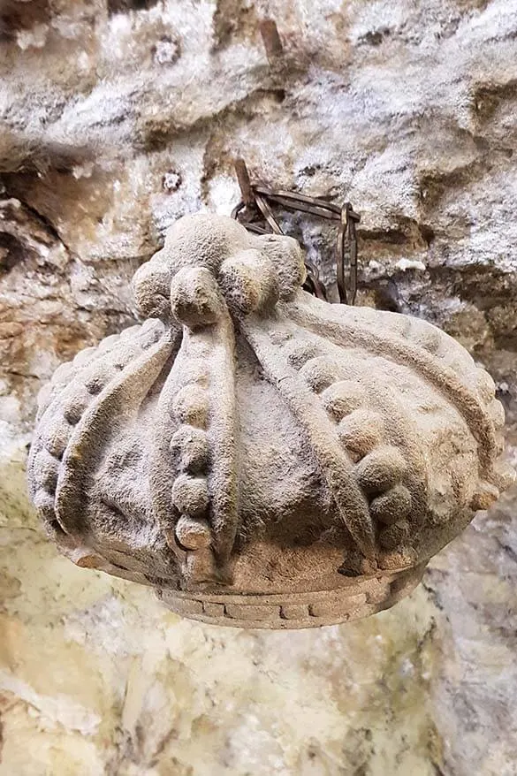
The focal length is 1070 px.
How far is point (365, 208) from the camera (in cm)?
120.8
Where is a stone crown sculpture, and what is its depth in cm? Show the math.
Location: (262, 441)
Edges: (39, 416), (509, 473)
Apparent size = sqrt((509 - 39)^2 + (473 - 416)^2) = 473 px
Physical size: about 39.0 cm
Depth = focal length * physical size / apparent size = 1070 * 39.0 / 473 = 88.2 cm
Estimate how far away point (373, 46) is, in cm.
119.4
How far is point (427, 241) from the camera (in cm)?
120.2
